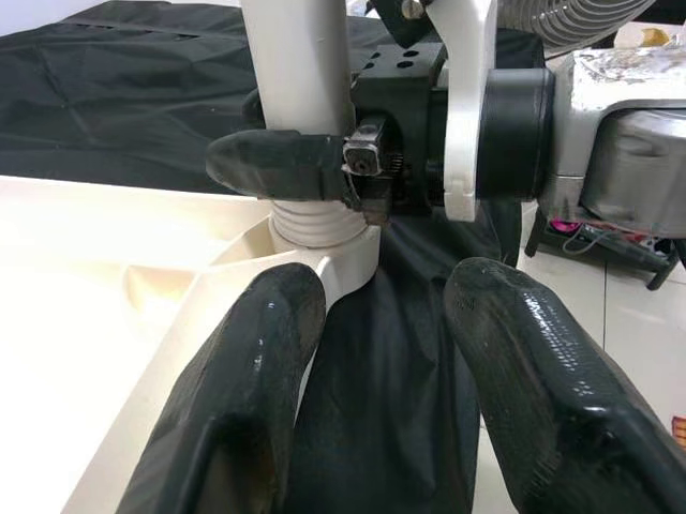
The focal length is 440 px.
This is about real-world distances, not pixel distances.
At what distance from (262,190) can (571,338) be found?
126 millimetres

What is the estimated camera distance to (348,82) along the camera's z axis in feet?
0.530

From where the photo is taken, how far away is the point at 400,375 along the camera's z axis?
18.9 cm

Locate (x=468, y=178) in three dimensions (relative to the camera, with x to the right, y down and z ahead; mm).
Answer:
(37, -23, 132)

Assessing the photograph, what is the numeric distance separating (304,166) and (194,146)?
0.200 metres

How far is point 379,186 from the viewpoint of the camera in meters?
0.147

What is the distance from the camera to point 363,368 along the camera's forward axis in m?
0.189

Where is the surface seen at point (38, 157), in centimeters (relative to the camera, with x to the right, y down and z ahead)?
(-22.2, -6.8, 31.1)

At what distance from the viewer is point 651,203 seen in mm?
119

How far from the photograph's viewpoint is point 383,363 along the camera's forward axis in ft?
0.630

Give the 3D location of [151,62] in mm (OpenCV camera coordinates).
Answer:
(-193, -188, 429)

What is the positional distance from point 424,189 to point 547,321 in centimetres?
8.9

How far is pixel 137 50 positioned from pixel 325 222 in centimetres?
39.0

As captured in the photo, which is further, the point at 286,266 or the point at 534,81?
the point at 534,81

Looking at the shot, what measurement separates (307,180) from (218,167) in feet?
0.137

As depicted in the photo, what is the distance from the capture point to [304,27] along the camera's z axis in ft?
0.476

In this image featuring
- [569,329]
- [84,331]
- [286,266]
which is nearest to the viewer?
[569,329]

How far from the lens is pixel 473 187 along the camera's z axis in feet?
0.445

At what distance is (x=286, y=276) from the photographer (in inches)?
3.35

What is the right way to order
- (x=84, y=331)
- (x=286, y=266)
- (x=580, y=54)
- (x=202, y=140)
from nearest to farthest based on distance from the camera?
(x=286, y=266), (x=580, y=54), (x=84, y=331), (x=202, y=140)

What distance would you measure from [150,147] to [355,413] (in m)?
0.249

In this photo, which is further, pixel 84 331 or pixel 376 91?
pixel 84 331
